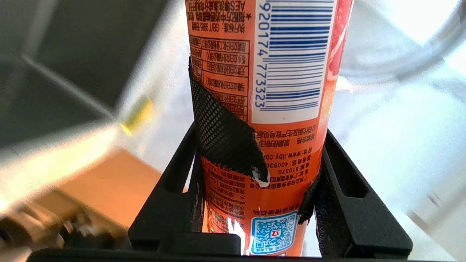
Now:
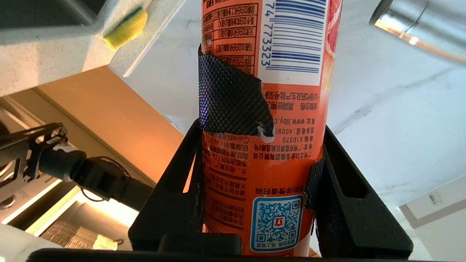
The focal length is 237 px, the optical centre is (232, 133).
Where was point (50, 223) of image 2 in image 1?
out of view
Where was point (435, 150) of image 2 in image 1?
[409, 160]
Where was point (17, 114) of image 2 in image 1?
[34, 215]
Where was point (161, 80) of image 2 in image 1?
[167, 152]
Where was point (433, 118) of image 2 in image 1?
[395, 135]
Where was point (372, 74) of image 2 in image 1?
[335, 111]
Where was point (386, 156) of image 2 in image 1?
[372, 175]
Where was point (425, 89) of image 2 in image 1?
[379, 114]
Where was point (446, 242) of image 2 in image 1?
[453, 242]
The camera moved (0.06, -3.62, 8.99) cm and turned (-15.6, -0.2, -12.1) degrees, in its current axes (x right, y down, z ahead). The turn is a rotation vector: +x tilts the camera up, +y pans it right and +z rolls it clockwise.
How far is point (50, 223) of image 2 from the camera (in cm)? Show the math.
Same point in image 1: out of view, so can't triangulate
Depth by eye ≈ 107.1 cm
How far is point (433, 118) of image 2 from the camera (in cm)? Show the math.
Same point in image 1: (395, 135)
Lens distortion: small
Without the rotation = (395, 135) rotated by (15.6, 0.2, 12.1) degrees = (401, 105)
Disparity in x = 401 − 433 = -32 px
Pixels from centre = 401 − 232 = 169 px
Depth = (focal length × move right − pixels from centre × move ahead) / disparity = (237 × 0.06 − 169 × 8.99) / (-32) = (14.22 − 1519.31) / (-32) = -1505.09 / (-32) = 47.0 cm
